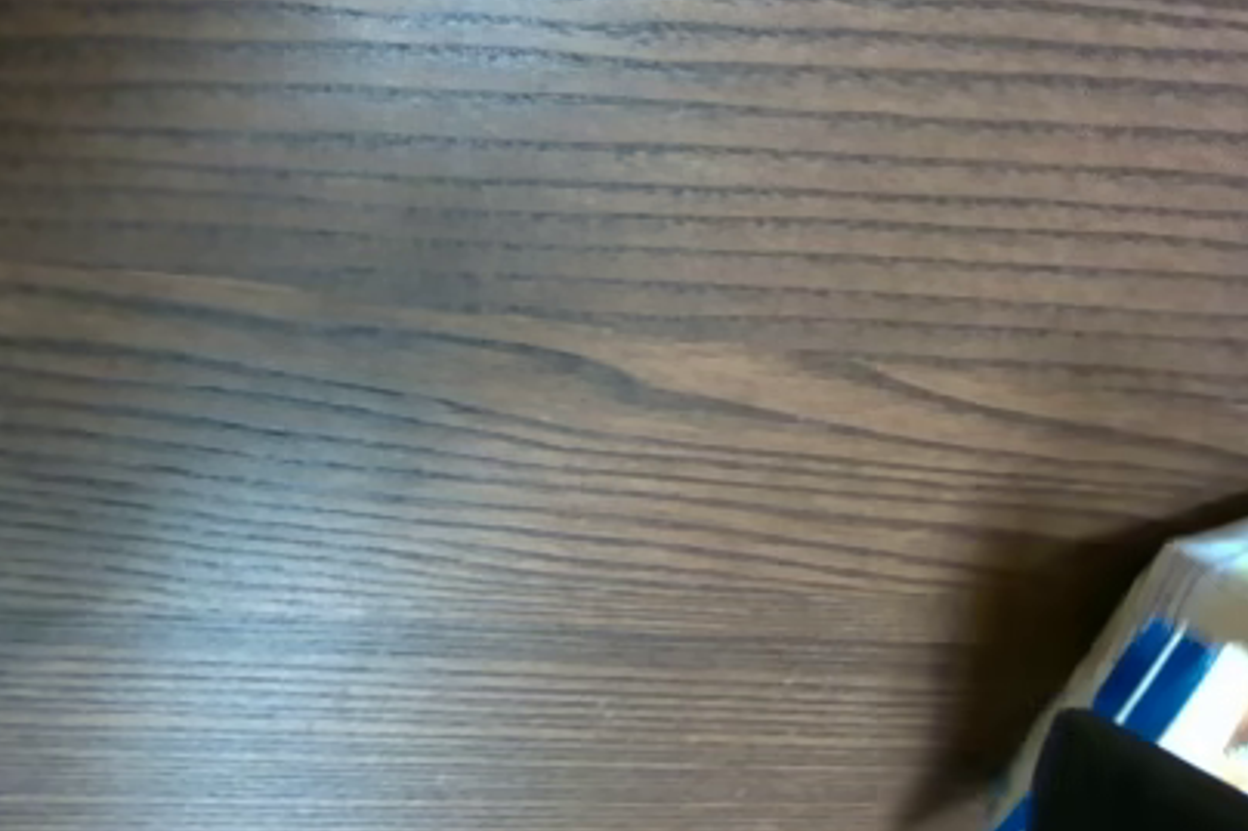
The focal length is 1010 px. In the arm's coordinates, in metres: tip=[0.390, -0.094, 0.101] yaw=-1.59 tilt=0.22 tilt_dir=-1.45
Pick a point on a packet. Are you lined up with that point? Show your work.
Packet: at (1218, 671)
Where the gripper would land: (360, 355)
Gap right in the image: about 0.194 m
Gap up in the image: about -0.079 m
Image right, in the arm's axes = (cos(yaw), sin(yaw)) = (cos(-1.59), sin(-1.59)) = (-0.019, -1.000)
Image up, in the arm's axes = (-sin(yaw), cos(yaw)) = (1.000, -0.019)
Move = gap right * image right + gap up * image up = 0.194 * (-0.019, -1.000) + (-0.079) * (1.000, -0.019) = (-0.083, -0.192) m
Goal = tip + move = (0.390, -0.094) + (-0.083, -0.192) = (0.307, -0.286) m
Distance to move = sqrt((-0.083)^2 + (-0.192)^2) = 0.209 m
Lined up (within 0.02 m)? 0.209 >= 0.02, so no
